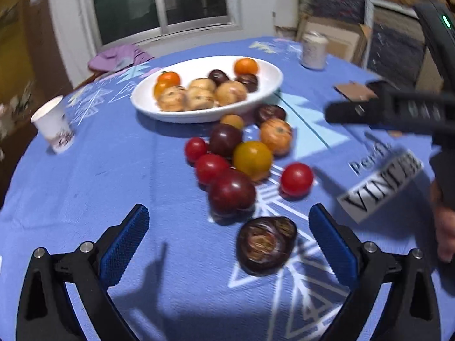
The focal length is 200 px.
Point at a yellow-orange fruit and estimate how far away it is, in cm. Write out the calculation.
Pixel: (252, 157)
Edges: (237, 146), (270, 171)
Size in pixels = √((270 − 237)² + (171 − 146)²) = 41 px
True size ≈ 3.7 cm
Distance = focal length × true size / size in pixels = 200 × 3.7 / 41 = 18.0 cm
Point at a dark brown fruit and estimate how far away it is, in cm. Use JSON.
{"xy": [265, 245], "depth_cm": 12.1}
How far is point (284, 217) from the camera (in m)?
0.14
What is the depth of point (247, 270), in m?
0.12
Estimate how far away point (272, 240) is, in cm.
12.2
